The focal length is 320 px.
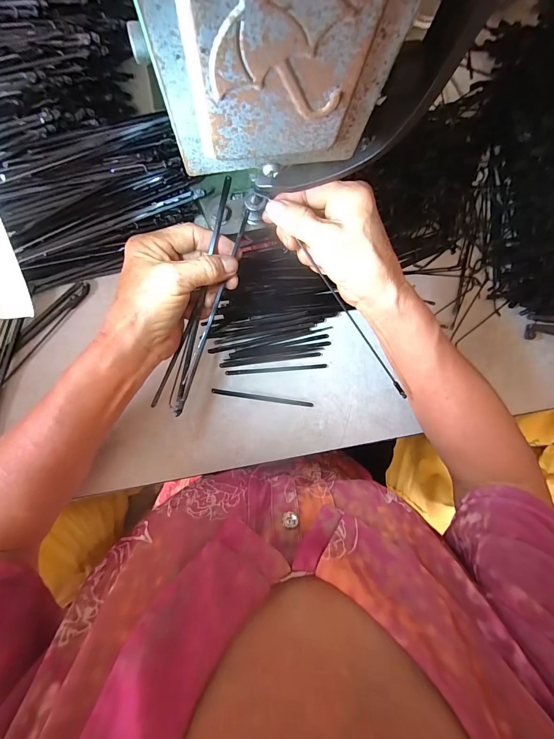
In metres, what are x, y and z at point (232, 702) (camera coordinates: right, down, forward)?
(-0.019, 0.145, 0.139)

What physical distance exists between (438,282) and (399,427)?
0.512 ft

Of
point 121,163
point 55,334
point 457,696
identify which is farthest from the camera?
point 55,334

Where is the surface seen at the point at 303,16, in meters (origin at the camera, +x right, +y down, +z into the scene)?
(0.008, -0.107, 0.097)

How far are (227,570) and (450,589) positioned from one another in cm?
14.0

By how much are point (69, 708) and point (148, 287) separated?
21.7cm

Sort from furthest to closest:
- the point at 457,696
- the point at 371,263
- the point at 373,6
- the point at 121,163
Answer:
the point at 121,163 → the point at 371,263 → the point at 457,696 → the point at 373,6

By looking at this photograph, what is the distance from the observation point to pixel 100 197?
0.272 meters

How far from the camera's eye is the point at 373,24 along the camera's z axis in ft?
0.339

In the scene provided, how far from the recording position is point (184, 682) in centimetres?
14.3

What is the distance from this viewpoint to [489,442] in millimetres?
255

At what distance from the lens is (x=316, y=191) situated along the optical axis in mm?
236

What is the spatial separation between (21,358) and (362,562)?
0.334 meters

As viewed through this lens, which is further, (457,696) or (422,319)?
(422,319)

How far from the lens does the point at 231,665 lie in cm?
15.2

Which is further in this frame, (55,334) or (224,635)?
(55,334)

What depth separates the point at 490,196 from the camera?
0.336 m

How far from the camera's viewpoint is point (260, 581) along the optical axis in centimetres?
18.5

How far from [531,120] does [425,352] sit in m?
0.263

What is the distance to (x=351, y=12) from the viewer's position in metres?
0.098

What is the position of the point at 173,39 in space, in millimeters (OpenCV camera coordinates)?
(-33, -105, 102)

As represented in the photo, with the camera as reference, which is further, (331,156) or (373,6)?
(331,156)

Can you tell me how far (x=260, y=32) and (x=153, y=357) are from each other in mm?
182
